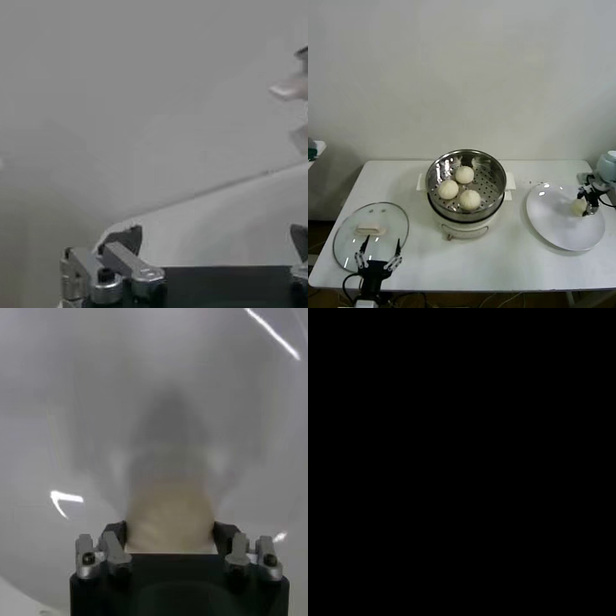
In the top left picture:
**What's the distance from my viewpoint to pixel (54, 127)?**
It's roughly 773 millimeters from the lens.

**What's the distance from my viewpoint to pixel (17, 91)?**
It's roughly 766 millimeters from the lens.

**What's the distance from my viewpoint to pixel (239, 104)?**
It's roughly 691 millimeters from the lens.

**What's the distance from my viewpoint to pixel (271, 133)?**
It's roughly 693 millimeters from the lens.

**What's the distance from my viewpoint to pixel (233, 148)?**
It's roughly 715 millimeters from the lens.

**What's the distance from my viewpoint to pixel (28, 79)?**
It's roughly 756 millimeters from the lens.

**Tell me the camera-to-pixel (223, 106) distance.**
698 millimeters or so.

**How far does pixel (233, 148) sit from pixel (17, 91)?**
Just about 443 millimeters.

